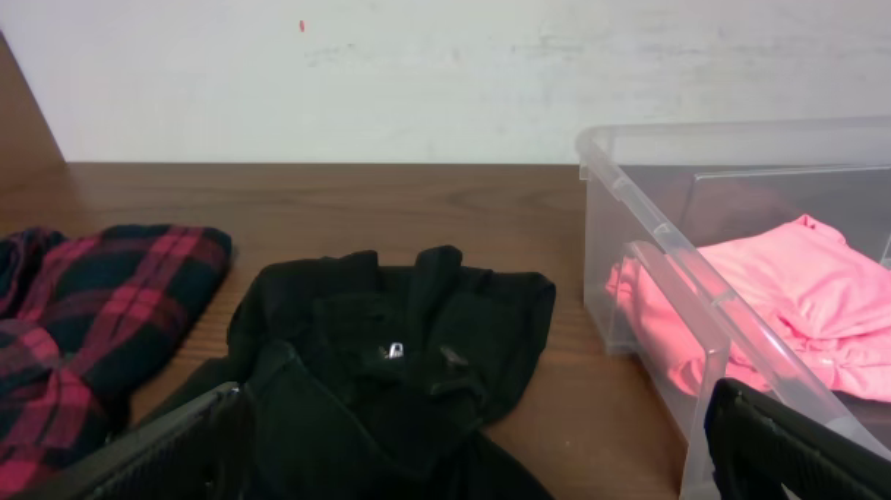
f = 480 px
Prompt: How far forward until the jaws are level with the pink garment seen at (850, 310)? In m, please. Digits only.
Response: 0.16

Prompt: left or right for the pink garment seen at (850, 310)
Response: right

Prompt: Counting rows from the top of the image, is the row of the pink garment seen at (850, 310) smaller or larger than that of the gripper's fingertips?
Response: smaller

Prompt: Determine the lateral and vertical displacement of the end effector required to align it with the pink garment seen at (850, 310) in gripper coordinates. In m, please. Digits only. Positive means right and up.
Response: [0.22, -0.09]

